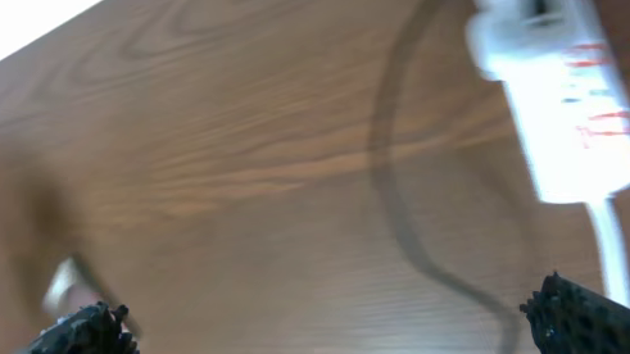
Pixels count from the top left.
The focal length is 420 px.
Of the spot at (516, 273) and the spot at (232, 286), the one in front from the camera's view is the spot at (516, 273).
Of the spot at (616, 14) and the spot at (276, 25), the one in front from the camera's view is the spot at (616, 14).
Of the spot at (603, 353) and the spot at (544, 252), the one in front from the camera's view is the spot at (603, 353).
